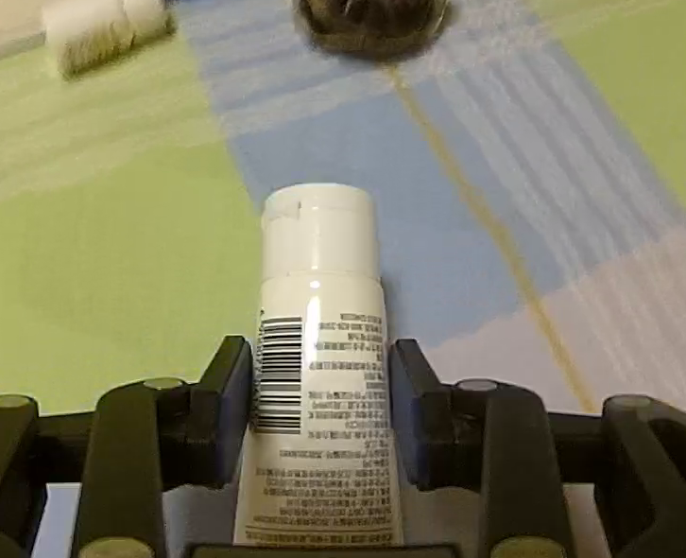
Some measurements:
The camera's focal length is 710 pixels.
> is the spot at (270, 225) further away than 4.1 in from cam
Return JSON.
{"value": true}
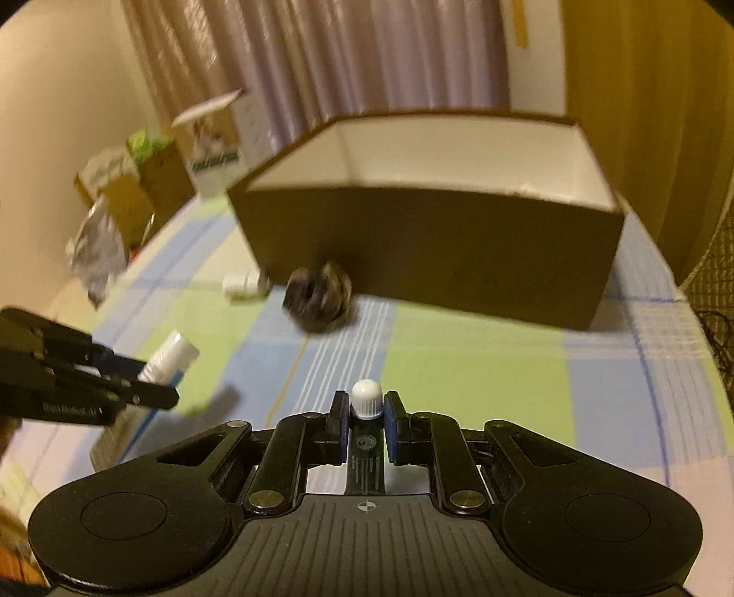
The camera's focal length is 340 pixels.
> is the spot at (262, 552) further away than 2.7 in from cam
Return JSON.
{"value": false}
